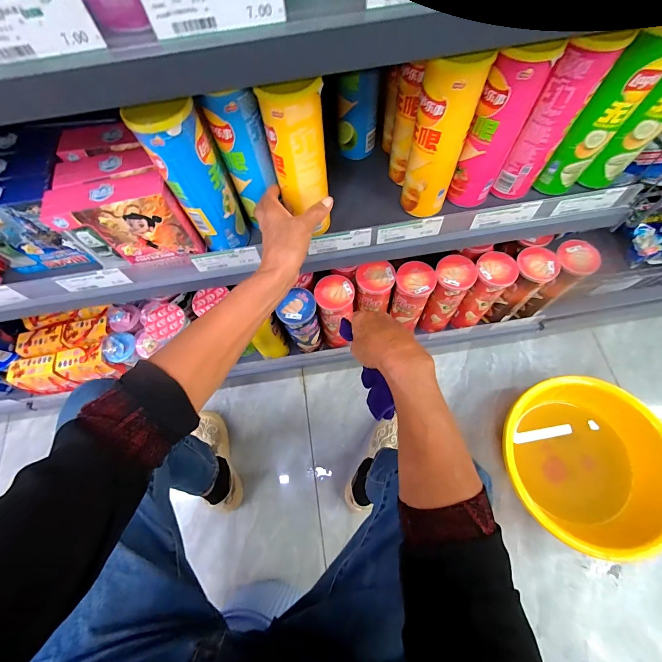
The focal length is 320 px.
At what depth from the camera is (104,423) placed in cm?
26.3

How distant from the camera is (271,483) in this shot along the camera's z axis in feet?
2.565

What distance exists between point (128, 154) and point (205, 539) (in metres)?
0.783

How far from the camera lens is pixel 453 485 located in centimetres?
27.4

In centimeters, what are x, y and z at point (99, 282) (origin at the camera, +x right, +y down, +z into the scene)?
(-34.4, -7.2, 47.8)

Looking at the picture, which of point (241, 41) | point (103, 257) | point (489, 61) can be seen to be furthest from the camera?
point (103, 257)

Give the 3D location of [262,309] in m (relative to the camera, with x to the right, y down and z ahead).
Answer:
(-0.074, -0.024, 0.350)

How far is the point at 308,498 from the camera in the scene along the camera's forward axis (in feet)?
2.500

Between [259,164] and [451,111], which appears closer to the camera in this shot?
[451,111]

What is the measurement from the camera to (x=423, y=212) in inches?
19.54

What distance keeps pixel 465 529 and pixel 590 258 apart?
54.6 centimetres

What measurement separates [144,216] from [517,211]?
0.512 meters

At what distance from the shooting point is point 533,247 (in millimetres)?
582

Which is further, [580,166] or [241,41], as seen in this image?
[580,166]

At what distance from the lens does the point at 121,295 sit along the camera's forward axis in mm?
525

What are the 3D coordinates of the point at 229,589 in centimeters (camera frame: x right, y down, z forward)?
(-22.0, 55.9, 69.7)

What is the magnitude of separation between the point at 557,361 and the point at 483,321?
30.5cm

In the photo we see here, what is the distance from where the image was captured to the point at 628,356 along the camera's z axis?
847 mm

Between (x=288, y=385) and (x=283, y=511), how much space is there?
0.969 ft

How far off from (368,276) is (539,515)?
1.825 feet

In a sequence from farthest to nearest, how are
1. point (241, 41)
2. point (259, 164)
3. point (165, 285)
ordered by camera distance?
point (165, 285) → point (259, 164) → point (241, 41)

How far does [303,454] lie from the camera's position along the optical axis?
800 millimetres

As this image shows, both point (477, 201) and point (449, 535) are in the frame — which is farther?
point (477, 201)
